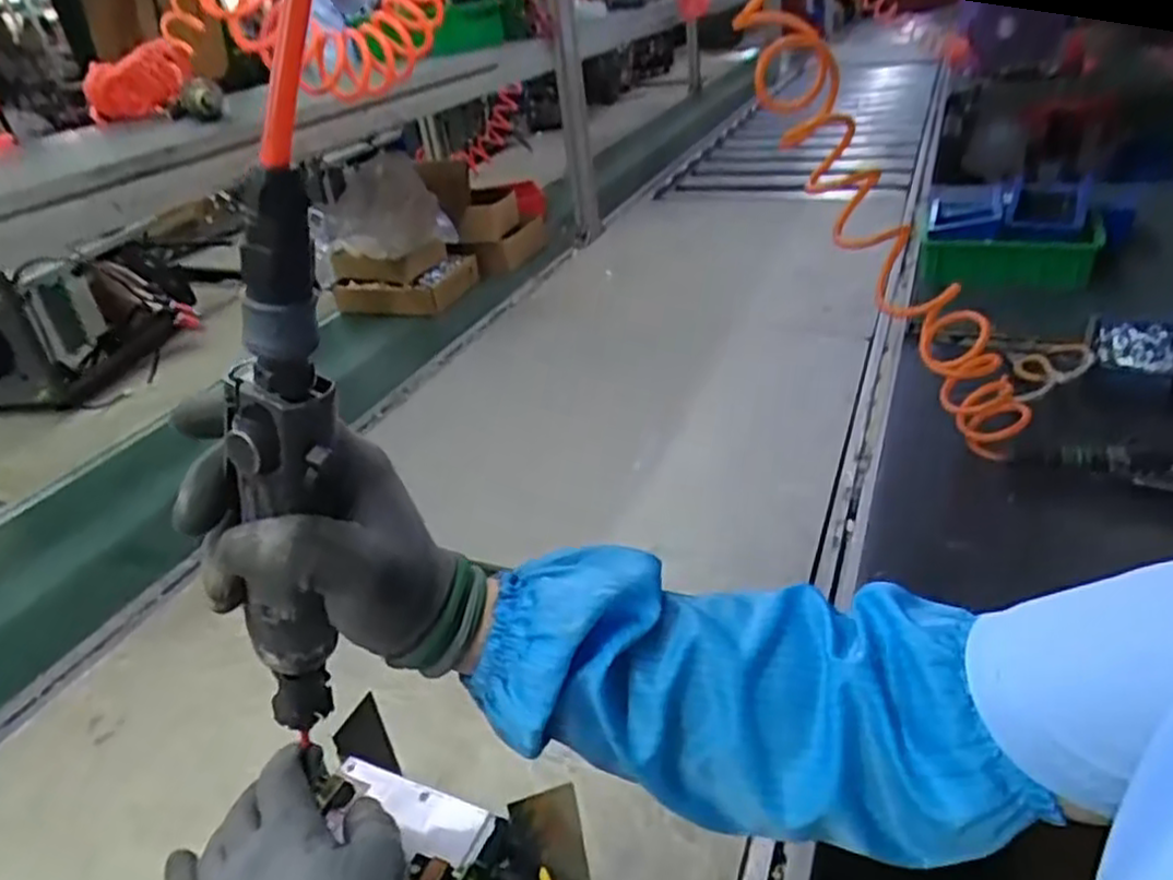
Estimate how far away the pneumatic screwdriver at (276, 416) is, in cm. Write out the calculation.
Edge pixels: (276, 168), (283, 726)
Real size across the view: about 22.6 cm
Apparent size = sqrt((283 - 276)^2 + (726 - 168)^2) = 558 px
Focal length: about 770 px
Distance from the camera = focal length * real size / apparent size = 770 * 22.6 / 558 = 31.2 cm
